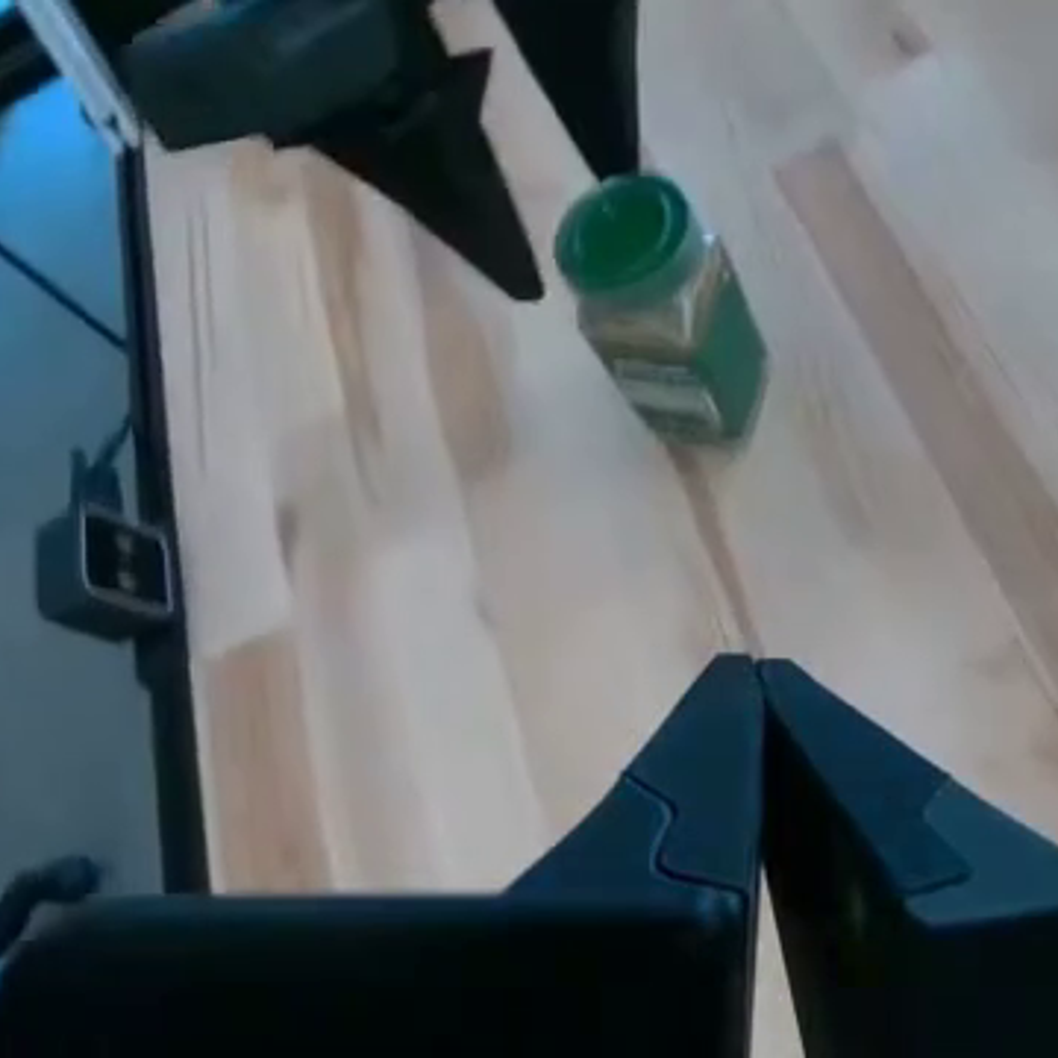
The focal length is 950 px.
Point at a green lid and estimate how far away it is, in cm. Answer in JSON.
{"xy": [627, 221], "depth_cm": 28.7}
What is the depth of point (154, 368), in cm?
49.3
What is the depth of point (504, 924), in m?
0.034
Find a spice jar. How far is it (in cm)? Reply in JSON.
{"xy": [665, 321], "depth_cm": 29.0}
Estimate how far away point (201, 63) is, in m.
0.183
